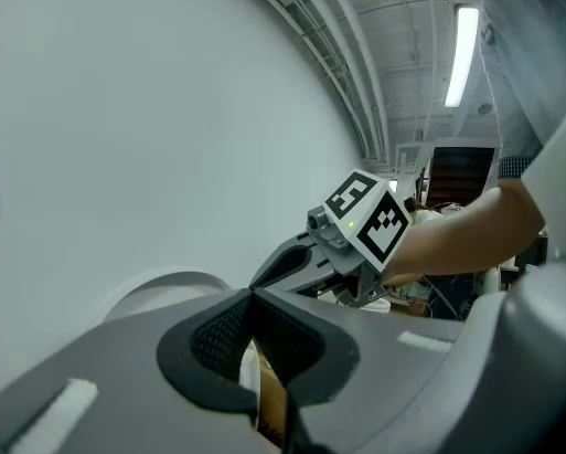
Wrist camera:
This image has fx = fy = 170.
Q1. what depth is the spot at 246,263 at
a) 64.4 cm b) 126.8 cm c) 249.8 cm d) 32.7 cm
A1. a)

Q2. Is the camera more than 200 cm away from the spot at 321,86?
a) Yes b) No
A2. b)

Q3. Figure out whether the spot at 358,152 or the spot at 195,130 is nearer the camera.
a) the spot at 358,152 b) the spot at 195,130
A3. b)

